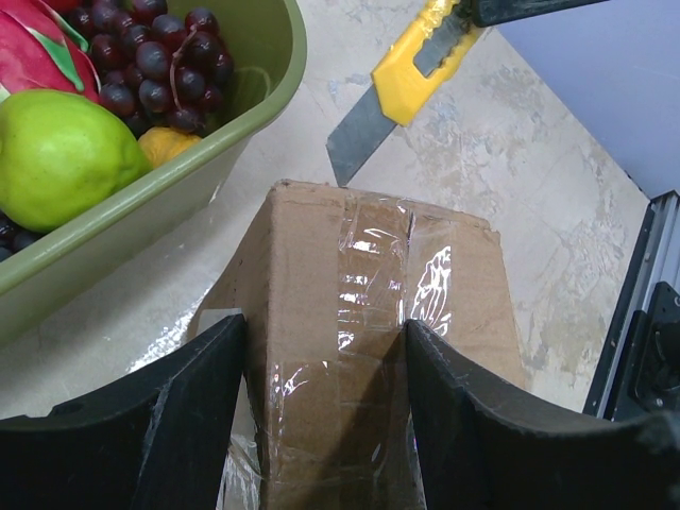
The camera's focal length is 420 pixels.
**quick check: the spot at <272, 469> or the taped express box at pixel <350, 319> closer to cam?**
spot at <272, 469>

**Which is nearer to the camera, would you say: the spot at <466, 324> or the spot at <217, 474>?**
spot at <217, 474>

**Is the separation between the spot at <335, 26> and the camera under 200 mm?**
No.

**Depth estimate for the spot at <353, 147>, please. (in millimetres) Leave out the unit.**
149

**What's the depth to the spot at <639, 45>? (in millimetres) Leave out the unit.**
578

**Q: distance between the taped express box at pixel <350, 319> and the spot at <272, 469>? (in millimetres) Leave out the unit.**
48

**Camera-to-spot at <274, 324> range? (in millimetres) Leave out the unit.**
121

